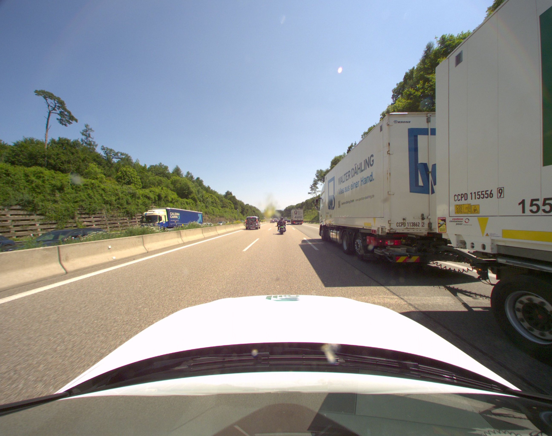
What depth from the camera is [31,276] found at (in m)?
5.12

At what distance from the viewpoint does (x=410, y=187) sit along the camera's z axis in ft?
14.5

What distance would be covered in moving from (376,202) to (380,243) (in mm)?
1099

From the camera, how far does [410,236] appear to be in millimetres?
5038

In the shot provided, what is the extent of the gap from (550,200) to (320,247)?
857cm

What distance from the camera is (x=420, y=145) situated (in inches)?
175

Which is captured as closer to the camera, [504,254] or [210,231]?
[504,254]

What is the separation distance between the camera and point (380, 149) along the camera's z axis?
5297 millimetres

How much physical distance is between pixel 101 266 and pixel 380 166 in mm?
9145

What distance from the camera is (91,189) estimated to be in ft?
109

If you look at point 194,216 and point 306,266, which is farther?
point 194,216

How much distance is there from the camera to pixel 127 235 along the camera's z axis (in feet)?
32.5

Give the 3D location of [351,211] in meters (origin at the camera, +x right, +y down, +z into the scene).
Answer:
(2.66, -0.19, 7.62)

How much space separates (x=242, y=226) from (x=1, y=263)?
2799 cm

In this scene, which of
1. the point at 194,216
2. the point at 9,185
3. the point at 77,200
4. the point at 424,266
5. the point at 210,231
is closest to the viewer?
the point at 424,266

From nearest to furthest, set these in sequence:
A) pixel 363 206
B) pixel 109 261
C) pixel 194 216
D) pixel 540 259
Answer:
pixel 540 259
pixel 363 206
pixel 109 261
pixel 194 216

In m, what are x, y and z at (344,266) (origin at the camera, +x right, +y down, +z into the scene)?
(2.01, 1.51, 6.39)

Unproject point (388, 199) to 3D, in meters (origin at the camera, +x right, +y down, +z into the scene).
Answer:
(2.63, -0.41, 4.99)

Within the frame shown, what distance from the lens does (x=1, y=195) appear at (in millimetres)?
21855

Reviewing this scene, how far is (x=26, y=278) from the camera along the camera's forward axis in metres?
5.02

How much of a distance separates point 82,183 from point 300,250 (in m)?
38.2

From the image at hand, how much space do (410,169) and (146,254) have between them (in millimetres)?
10260

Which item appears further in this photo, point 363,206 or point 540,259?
point 363,206
